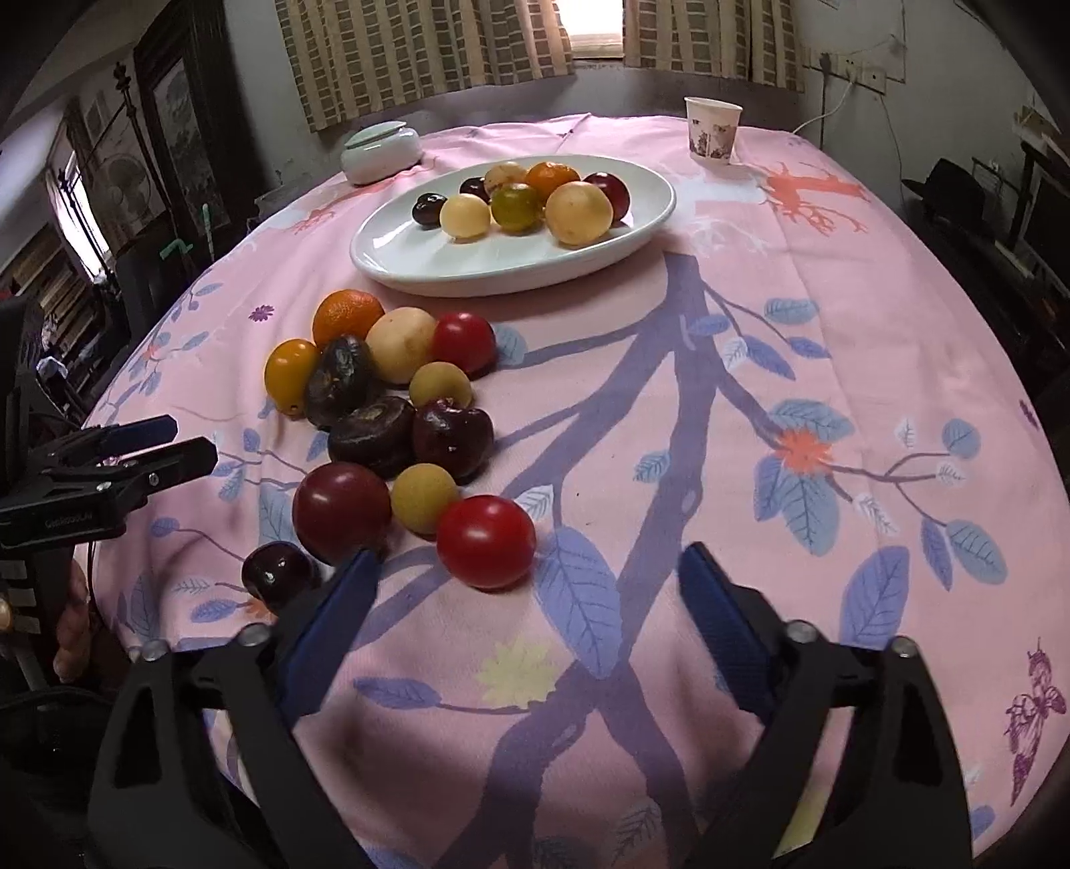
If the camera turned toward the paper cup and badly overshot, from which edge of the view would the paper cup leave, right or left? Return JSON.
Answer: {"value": "left"}
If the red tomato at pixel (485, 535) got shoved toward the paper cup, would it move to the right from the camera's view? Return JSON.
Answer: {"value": "yes"}
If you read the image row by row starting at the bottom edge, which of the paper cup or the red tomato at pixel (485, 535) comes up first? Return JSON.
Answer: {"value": "the red tomato"}
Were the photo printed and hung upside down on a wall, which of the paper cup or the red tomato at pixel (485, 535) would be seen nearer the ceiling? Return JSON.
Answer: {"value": "the red tomato"}
